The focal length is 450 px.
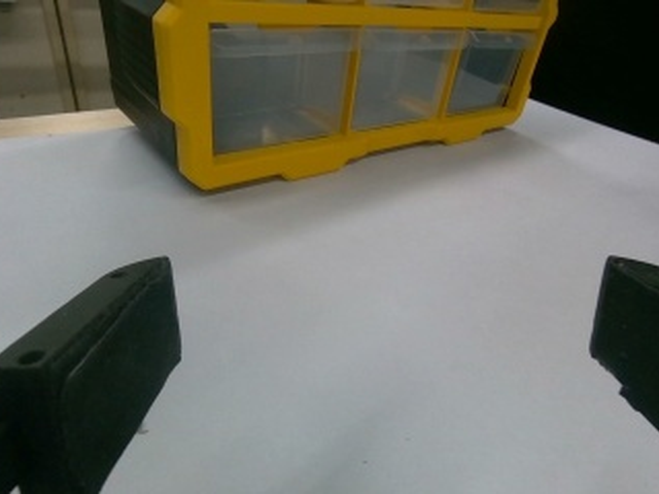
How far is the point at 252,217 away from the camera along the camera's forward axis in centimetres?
29.5

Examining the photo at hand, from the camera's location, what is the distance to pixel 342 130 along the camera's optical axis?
361 millimetres

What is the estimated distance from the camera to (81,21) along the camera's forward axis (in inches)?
50.85

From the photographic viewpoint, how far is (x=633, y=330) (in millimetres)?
80

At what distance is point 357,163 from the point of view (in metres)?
0.381

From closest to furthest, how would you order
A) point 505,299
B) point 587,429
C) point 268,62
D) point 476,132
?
point 587,429 < point 505,299 < point 268,62 < point 476,132

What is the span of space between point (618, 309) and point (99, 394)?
9.1 centimetres

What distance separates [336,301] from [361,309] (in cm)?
1.4

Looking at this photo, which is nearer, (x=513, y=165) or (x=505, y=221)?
(x=505, y=221)

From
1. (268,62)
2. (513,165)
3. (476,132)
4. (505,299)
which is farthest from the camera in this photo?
(476,132)

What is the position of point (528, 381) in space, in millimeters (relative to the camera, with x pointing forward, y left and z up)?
(211, -95, -65)

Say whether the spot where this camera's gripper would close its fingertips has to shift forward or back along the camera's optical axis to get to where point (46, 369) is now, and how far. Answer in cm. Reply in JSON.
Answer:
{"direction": "back", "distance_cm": 5.6}

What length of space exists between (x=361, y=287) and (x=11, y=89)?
1.432 meters

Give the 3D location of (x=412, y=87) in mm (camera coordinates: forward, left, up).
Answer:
(390, -73, 140)

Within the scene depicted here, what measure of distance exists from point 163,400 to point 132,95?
241 mm

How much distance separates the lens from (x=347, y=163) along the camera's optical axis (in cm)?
37.9

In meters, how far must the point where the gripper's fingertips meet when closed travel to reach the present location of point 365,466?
0.093

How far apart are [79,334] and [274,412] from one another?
0.424 feet

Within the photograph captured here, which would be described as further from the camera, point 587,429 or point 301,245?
point 301,245

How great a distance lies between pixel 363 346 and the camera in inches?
8.50

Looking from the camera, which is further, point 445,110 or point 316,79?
point 445,110

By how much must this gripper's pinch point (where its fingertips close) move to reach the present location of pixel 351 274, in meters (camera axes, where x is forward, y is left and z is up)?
(0.146, 0.000, -0.009)

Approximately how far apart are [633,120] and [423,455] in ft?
2.766

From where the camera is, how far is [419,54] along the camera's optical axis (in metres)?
0.375

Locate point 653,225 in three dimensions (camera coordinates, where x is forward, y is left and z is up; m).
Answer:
(0.361, -0.268, 0.018)

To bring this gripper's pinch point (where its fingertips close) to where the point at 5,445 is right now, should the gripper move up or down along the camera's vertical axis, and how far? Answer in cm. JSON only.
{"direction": "down", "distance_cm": 1.8}

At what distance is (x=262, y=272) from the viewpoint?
250mm
